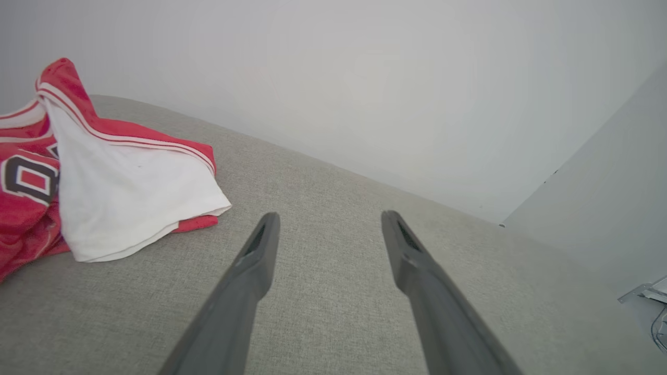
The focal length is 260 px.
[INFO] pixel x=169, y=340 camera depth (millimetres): 170
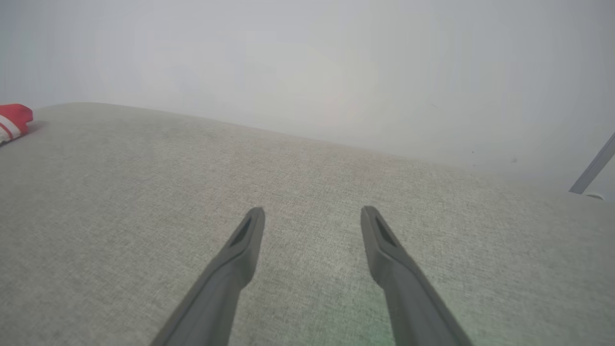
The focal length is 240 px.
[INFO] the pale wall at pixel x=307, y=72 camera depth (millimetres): 434
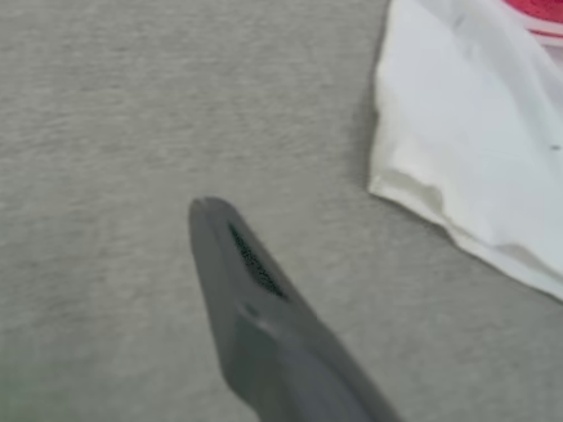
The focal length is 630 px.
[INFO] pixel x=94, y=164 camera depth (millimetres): 149
